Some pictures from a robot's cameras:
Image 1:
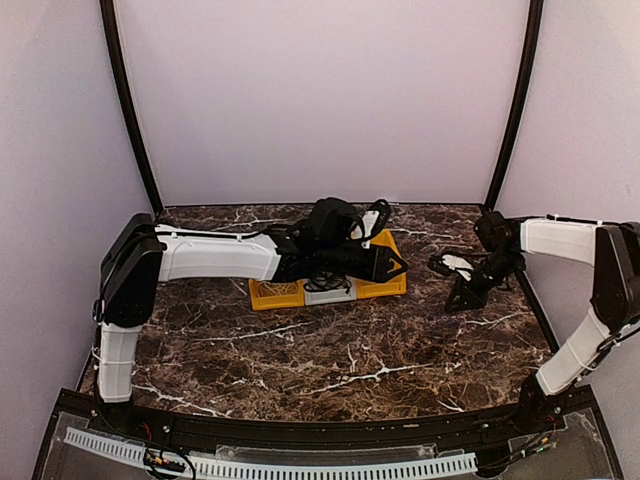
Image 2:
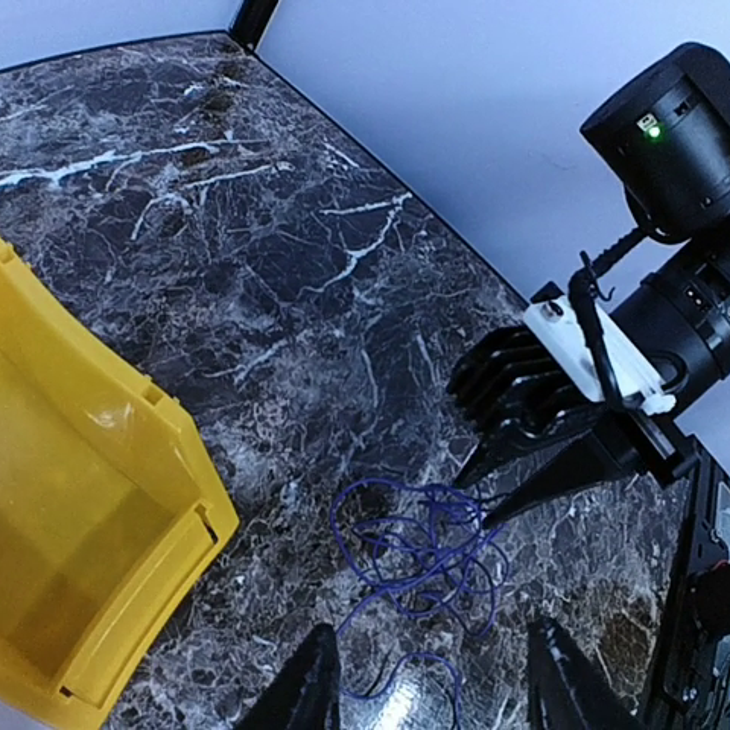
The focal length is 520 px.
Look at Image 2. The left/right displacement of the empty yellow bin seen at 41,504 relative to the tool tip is 17.6 cm to the left.
